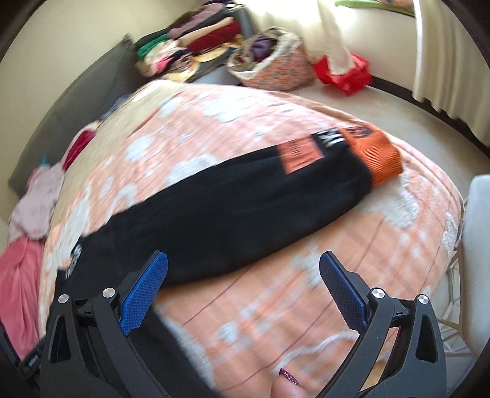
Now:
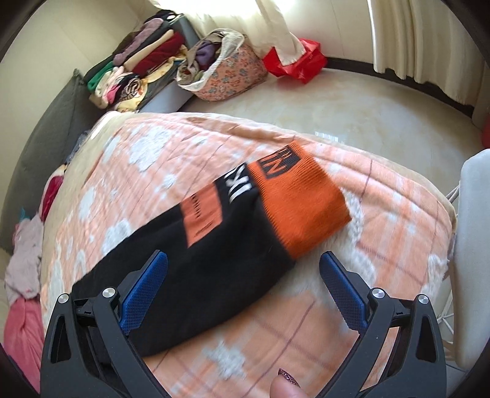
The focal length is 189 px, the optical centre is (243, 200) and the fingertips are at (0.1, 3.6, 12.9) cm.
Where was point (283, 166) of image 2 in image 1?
[363, 134]
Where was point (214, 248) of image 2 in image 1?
[315, 173]
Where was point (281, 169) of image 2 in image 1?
[362, 135]
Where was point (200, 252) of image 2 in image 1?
[302, 176]
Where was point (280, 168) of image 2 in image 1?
[361, 135]
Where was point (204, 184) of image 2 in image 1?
[298, 136]
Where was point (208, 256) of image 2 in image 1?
[309, 178]
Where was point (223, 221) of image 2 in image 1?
[323, 158]
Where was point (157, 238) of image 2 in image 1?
[255, 166]
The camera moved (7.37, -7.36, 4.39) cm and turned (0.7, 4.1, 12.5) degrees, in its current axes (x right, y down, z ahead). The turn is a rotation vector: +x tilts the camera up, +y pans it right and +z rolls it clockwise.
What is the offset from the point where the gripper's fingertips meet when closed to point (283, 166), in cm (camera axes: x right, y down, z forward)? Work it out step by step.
Match in image 1: (363, 134)
Lens distortion: too large to triangulate
Depth ≈ 13.6 cm
Right of the camera ≈ 3.0 cm
Down from the camera ≈ -2.6 cm
Offset = (right, down, depth) - fingertips = (3.0, -2.6, 13.6) - (0.1, 3.6, 12.9) = (2.9, -6.2, 0.7) cm
Between the fingers? no
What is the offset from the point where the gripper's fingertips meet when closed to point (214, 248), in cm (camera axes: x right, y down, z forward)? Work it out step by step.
Match in image 1: (315, 173)
Lens distortion: small
Corrected for the turn = (315, 173) rotated by (-0.7, -4.1, -12.5) degrees = (293, 163)
Disparity in y = 163 - 248 = -85 px
Pixels from centre = 163 - 200 = -37 px
Depth = (focal length · move down - pixels from centre · move ahead) / disparity = (189 · (-7.36) - (-37) · 4.39) / (-85) = (-1391.04 - (-162.43)) / (-85) = -1228.61 / (-85) = 14.5 cm
Right of the camera = (x - centre x) · depth / focal length = (214 - 243) · 14.5 / 189 = -2.2 cm
Down from the camera = (y - centre y) · depth / focal length = (248 - 200) · 14.5 / 189 = 3.7 cm
Offset = (right, down, depth) - fingertips = (-2.2, 3.7, 14.5) - (0.1, 3.6, 12.9) = (-2.3, 0.1, 1.6) cm
Between the fingers? maybe
